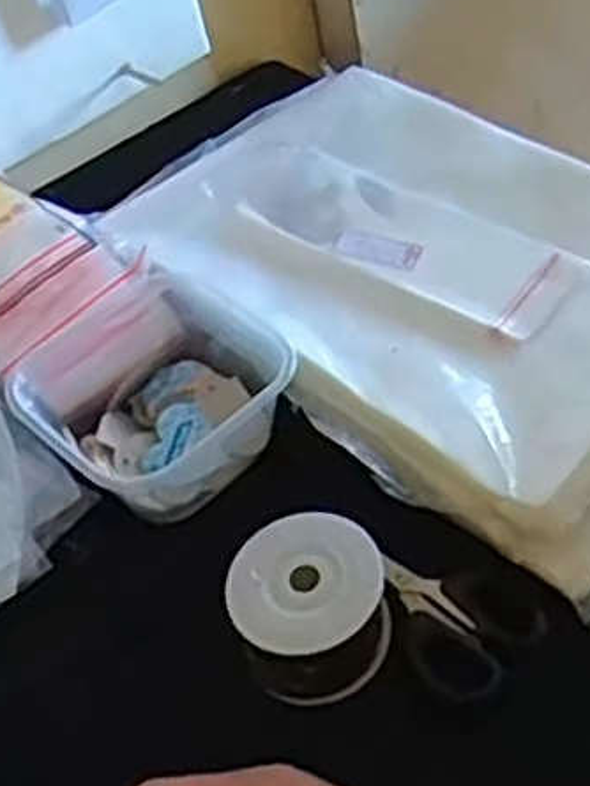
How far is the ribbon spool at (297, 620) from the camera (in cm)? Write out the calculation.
Endpoints: (307, 512), (307, 705)
Physical size ≈ 8.7 cm
Size in the image = 705 − 512 = 193 px
Focal length ≈ 1050 px
Distance from the camera = focal length × physical size ÷ size in the image = 1050 × 8.7 ÷ 193 = 47.3 cm
